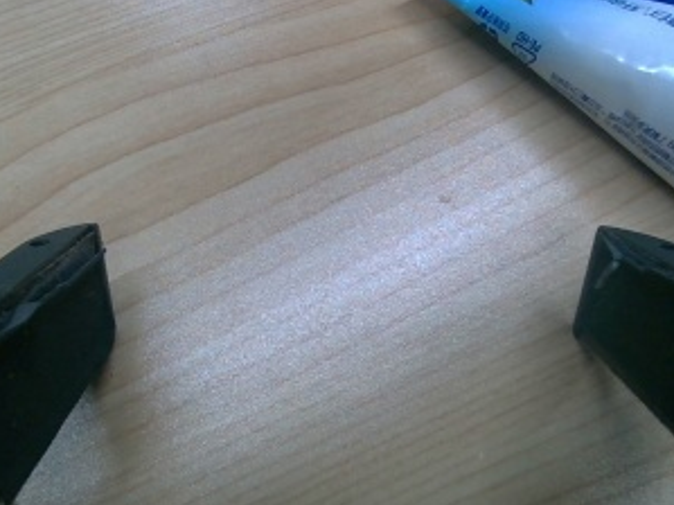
Input: is the point at (172, 319) further away than 18 cm from cam
True or false?
Output: false
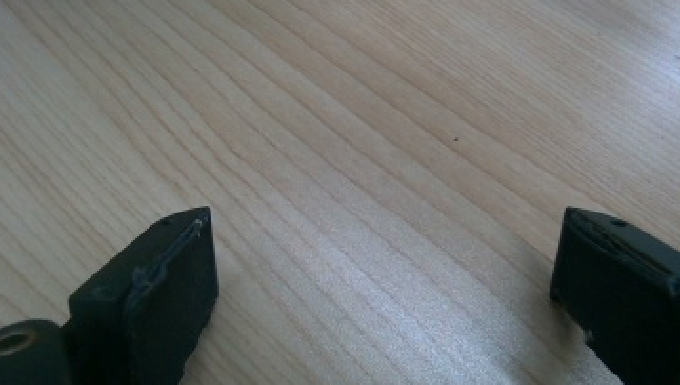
Input: is the point at (435, 258) further away than 25 cm from cam
True or false?
Output: false
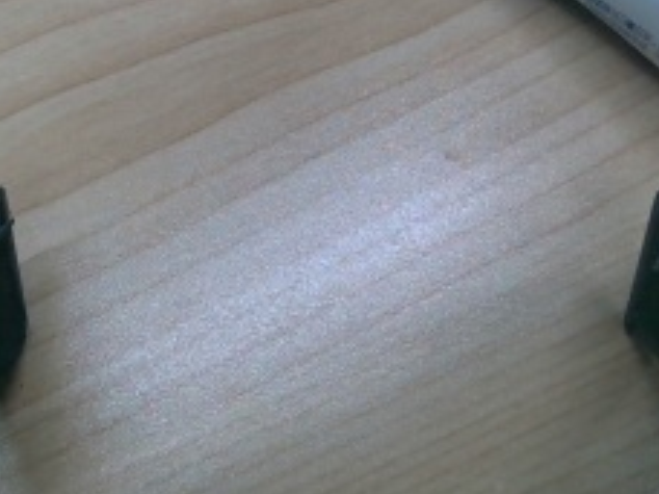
Input: is the point at (125, 327) further away than 12 cm from cam
True or false?
Output: false
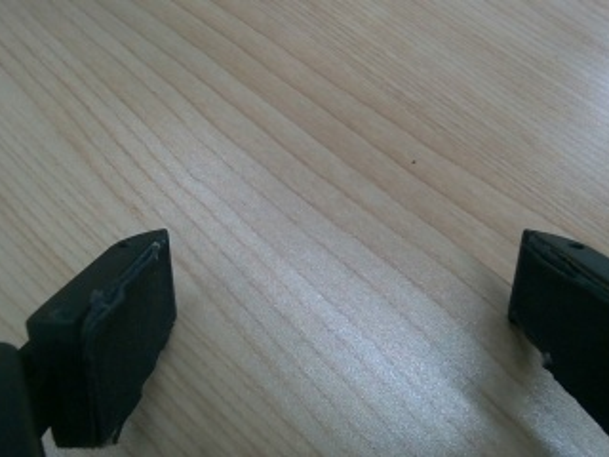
Input: is the point at (214, 280) further away than 24 cm from cam
True or false?
Output: false
